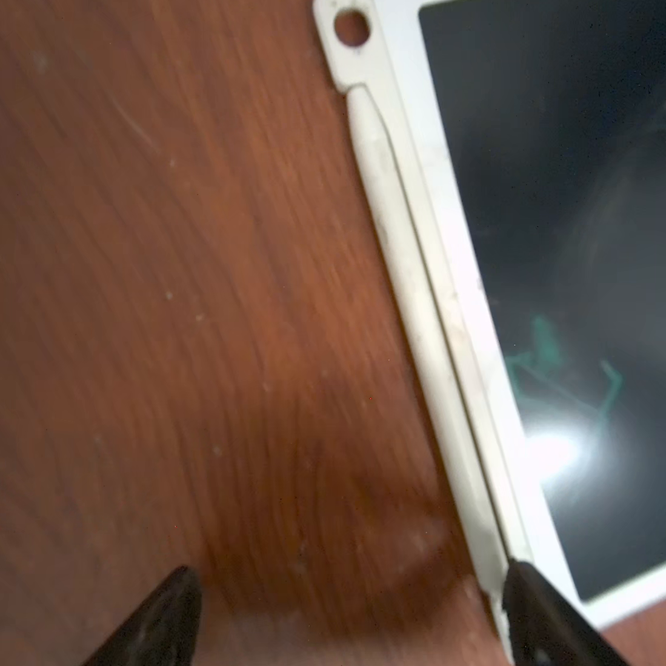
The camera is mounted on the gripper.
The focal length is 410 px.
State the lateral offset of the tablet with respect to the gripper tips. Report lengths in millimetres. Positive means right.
75

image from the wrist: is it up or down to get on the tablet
up

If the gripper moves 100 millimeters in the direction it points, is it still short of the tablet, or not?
no

